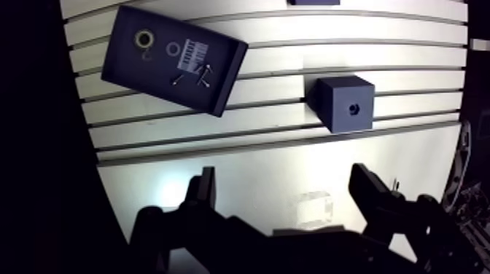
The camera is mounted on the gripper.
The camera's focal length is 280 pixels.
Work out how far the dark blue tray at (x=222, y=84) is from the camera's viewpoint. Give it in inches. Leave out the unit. 17.3
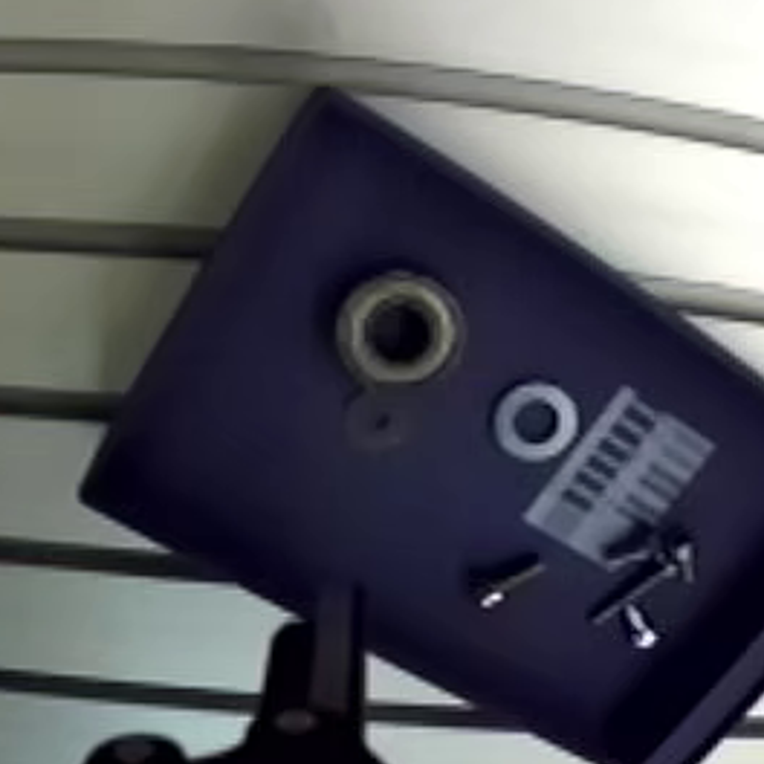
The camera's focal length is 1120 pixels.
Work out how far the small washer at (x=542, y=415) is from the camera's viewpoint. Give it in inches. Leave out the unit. 12.3
